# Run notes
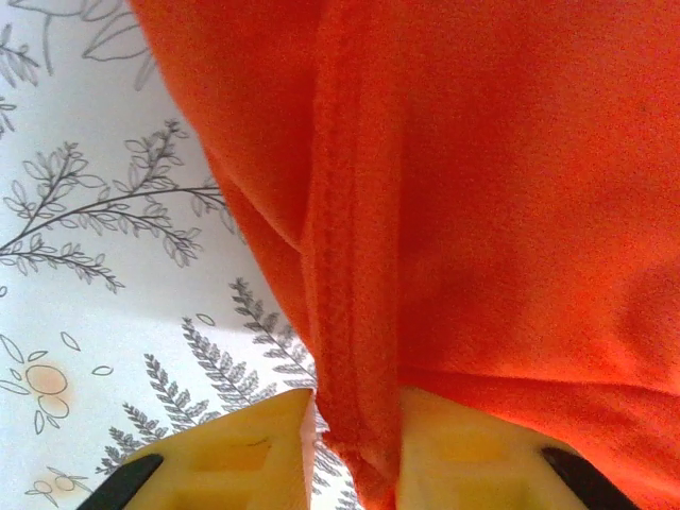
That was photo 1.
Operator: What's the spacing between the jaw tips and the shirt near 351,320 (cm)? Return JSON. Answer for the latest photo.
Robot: {"value_cm": 2.3}
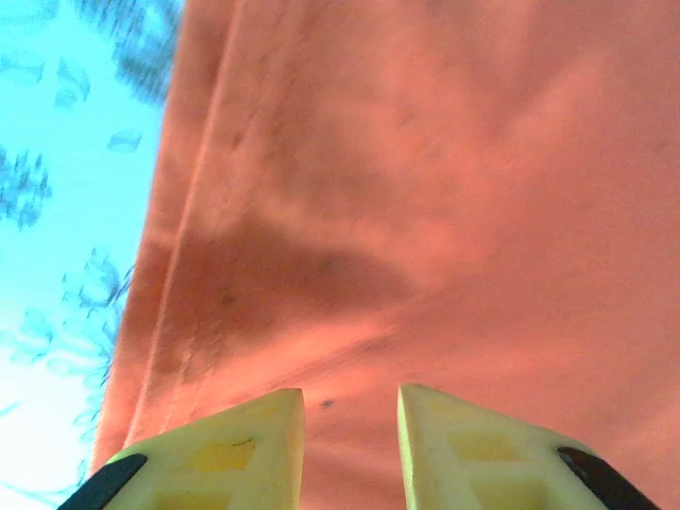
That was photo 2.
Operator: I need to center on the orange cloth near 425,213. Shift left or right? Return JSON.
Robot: {"value": "right"}
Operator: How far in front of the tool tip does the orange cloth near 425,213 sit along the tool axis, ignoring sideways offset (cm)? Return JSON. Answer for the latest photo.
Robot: {"value_cm": 4.0}
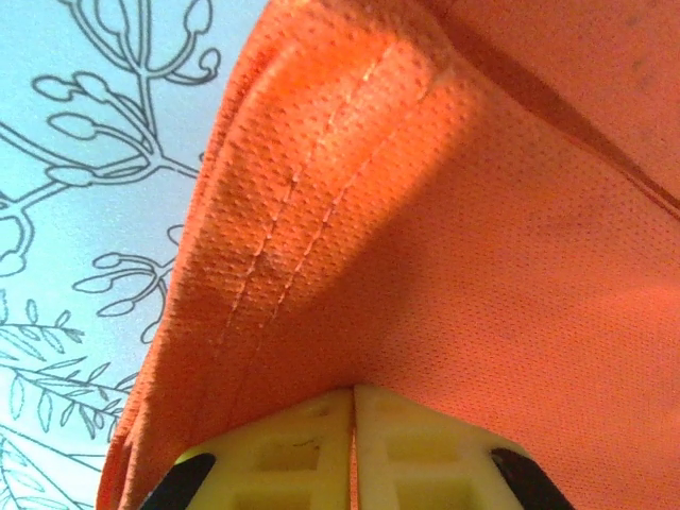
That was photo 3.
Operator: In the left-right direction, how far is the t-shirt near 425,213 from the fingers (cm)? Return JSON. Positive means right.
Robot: {"right_cm": 1.3}
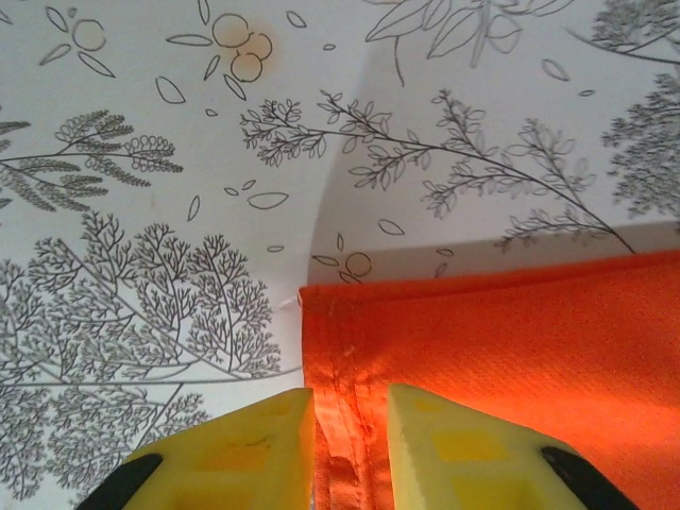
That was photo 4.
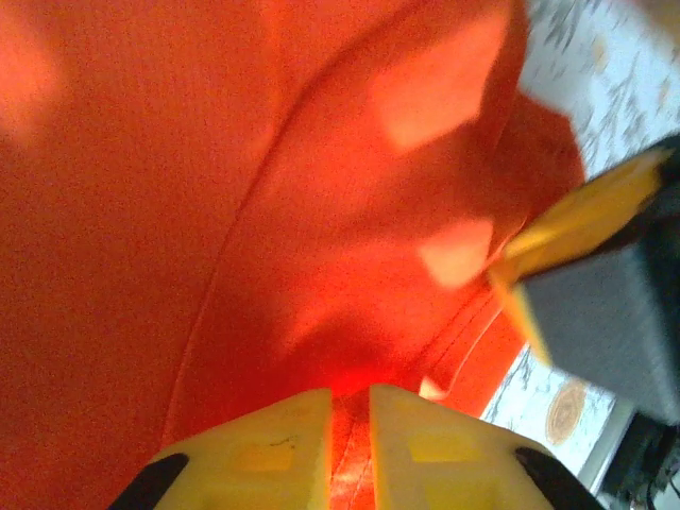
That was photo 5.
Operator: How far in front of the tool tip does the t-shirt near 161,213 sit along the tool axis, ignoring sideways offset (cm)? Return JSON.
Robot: {"value_cm": 2.4}
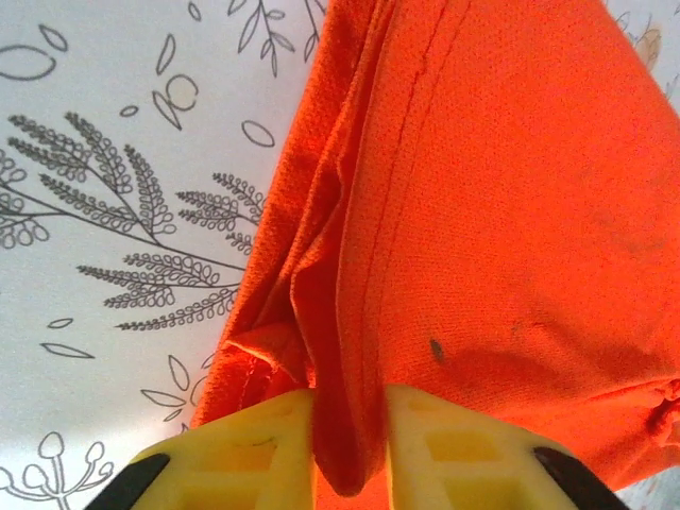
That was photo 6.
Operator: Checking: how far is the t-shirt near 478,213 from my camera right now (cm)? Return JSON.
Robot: {"value_cm": 12.5}
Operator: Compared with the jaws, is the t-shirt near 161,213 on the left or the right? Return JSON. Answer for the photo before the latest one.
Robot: {"value": "left"}
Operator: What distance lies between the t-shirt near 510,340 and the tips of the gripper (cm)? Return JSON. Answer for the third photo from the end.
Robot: {"value_cm": 5.3}
